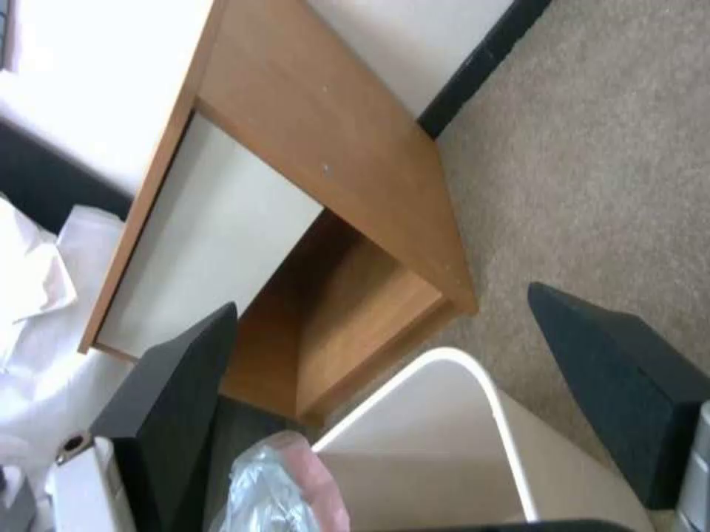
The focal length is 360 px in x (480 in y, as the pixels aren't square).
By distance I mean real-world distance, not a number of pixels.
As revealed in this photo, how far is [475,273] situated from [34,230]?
74.9cm

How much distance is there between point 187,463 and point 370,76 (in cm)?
61.8

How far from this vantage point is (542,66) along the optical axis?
57.8cm

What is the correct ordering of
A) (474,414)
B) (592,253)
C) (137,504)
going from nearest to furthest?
(137,504) → (474,414) → (592,253)

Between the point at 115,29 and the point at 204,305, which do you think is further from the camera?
the point at 115,29

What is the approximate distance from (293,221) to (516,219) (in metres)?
0.34

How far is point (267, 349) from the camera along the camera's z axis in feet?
2.34

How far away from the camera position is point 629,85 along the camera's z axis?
46.3 centimetres

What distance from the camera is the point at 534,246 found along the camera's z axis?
0.50m

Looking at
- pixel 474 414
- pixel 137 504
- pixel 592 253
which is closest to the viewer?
pixel 137 504

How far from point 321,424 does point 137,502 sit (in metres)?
0.69

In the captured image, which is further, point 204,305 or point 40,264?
point 40,264

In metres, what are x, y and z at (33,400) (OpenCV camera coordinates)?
(-0.460, 0.147, 0.509)

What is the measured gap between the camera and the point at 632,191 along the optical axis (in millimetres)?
426

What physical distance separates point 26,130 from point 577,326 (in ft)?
2.97

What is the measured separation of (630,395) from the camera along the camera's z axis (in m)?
0.08

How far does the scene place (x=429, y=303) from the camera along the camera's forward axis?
52.2 centimetres

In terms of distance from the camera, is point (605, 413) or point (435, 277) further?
point (435, 277)

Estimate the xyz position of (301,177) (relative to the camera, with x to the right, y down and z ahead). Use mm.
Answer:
(-57, -67, 376)

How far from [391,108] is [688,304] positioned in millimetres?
459

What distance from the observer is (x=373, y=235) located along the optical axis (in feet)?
1.42

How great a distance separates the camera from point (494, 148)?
610 millimetres

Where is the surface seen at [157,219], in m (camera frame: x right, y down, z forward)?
(-0.214, -0.035, 0.387)
